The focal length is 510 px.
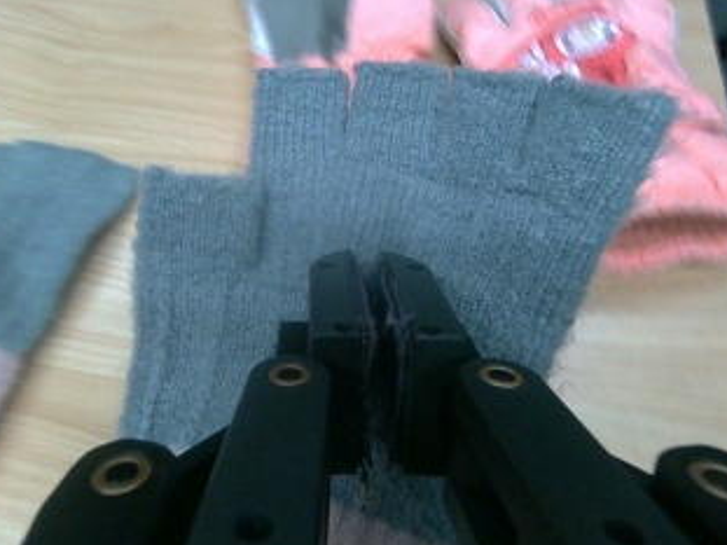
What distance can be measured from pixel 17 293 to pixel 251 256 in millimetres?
142

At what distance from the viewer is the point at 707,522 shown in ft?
0.18

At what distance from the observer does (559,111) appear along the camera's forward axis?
10.6 cm

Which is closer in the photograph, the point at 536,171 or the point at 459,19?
the point at 536,171

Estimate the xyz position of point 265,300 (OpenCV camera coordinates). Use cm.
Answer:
(-2.3, 0.6, 11.5)

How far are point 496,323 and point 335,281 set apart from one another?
0.124ft

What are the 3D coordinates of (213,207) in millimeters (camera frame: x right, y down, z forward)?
(-35, -15, 116)

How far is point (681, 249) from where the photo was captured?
22.4 cm

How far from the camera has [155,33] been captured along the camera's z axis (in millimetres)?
294

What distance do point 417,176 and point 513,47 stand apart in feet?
0.56

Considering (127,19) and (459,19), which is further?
(127,19)

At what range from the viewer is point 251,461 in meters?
0.05

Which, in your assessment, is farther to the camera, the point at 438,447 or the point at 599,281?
the point at 599,281

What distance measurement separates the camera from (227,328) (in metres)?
0.12

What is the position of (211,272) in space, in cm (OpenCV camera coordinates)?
(-3.6, 0.0, 11.6)

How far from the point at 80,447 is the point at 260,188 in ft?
0.44

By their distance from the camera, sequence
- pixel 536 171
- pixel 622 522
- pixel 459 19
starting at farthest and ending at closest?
pixel 459 19 > pixel 536 171 > pixel 622 522

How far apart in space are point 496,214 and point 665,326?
0.498ft

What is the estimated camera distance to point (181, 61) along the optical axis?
283mm

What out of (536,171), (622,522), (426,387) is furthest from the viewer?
(536,171)

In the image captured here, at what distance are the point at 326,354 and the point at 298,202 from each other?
0.169ft

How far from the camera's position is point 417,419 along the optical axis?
7.9 cm

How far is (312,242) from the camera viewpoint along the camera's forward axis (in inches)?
4.59
